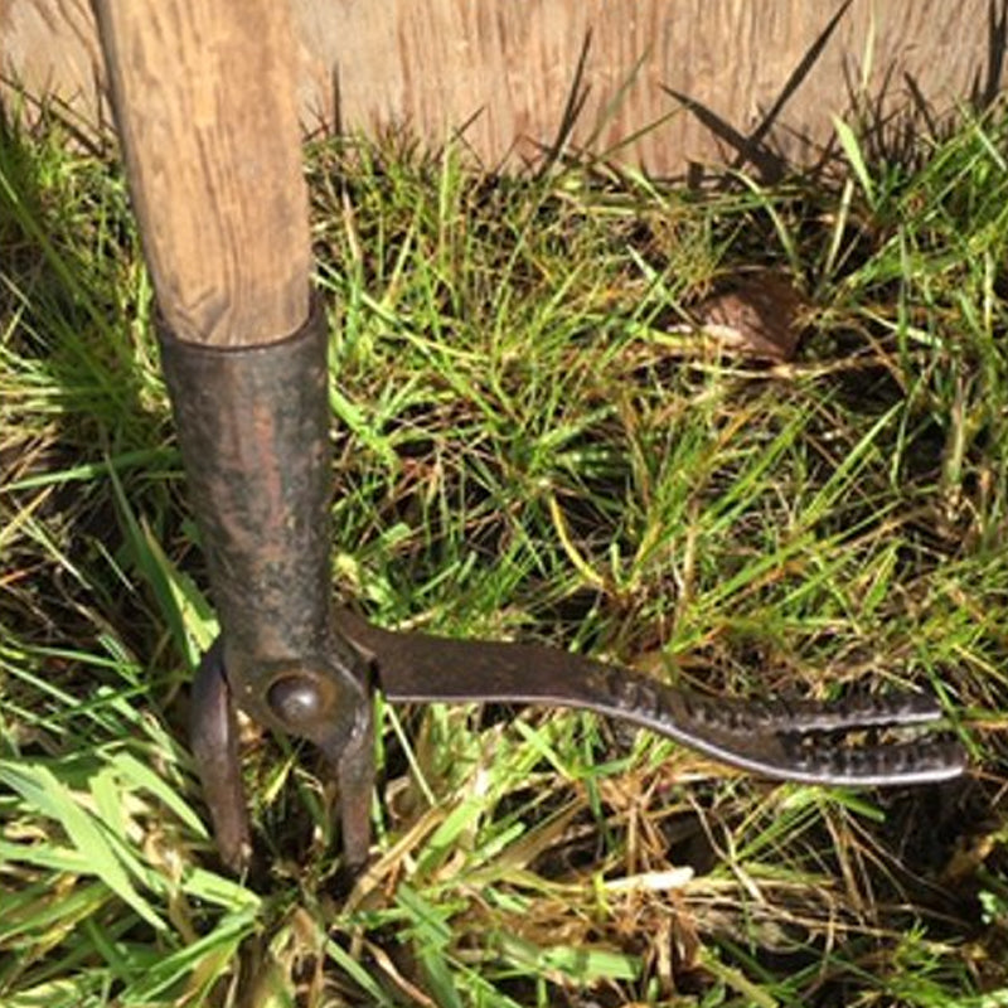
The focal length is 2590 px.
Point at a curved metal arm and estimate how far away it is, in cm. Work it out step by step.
Pixel: (668, 706)
Edges: (340, 630), (965, 761)
Size in pixels = sqrt((965 - 340)**2 + (761 - 630)**2) = 639 px
Actual size ~ 14.5 cm
Distance from the camera = focal length * actual size / size in pixels = 2590 * 14.5 / 639 = 58.8 cm
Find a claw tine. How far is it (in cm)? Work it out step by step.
Pixel: (219, 760)
Edges: (207, 652), (237, 871)
Size in pixels = sqrt((237 - 207)**2 + (871 - 652)**2) = 221 px
Actual size ~ 4.9 cm
Distance from the camera = focal length * actual size / size in pixels = 2590 * 4.9 / 221 = 57.4 cm
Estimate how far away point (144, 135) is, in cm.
47.7
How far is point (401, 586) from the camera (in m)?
0.65
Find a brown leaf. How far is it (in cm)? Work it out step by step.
Pixel: (754, 315)
Edges: (693, 311), (800, 319)
Size in pixels = sqrt((800 - 693)**2 + (319 - 311)**2) = 107 px
Actual size ~ 3.0 cm
Distance from the camera = focal length * actual size / size in pixels = 2590 * 3.0 / 107 = 72.6 cm
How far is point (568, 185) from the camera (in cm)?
73.9
